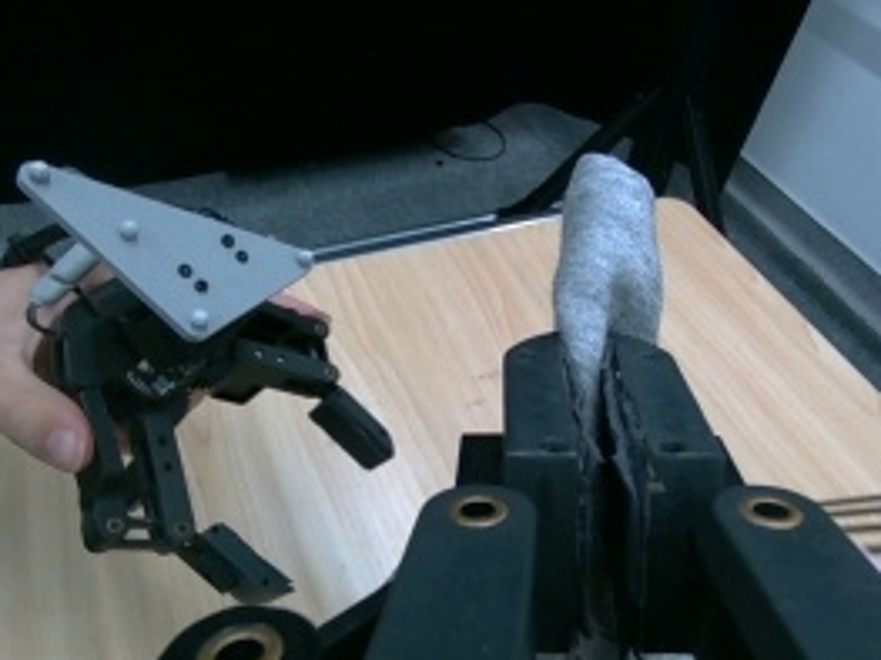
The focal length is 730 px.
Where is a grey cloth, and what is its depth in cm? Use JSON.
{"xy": [607, 262], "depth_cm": 11.7}
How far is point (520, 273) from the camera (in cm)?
59.8
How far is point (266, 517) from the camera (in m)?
0.416
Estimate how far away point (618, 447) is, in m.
0.091
